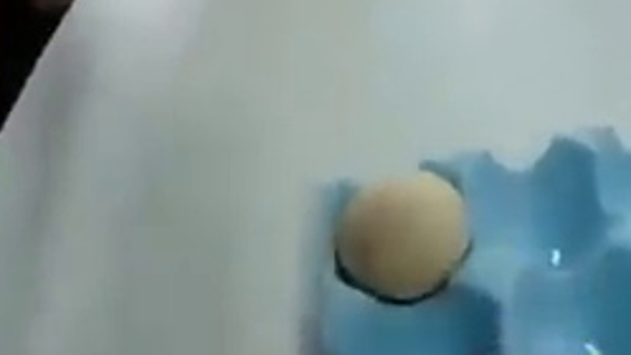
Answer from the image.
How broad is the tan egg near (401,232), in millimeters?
That'd be about 38 mm.
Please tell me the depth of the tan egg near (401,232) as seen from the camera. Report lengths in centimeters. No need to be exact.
Estimated at 15 cm.
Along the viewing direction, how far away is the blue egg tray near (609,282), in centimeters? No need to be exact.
14 cm or so.
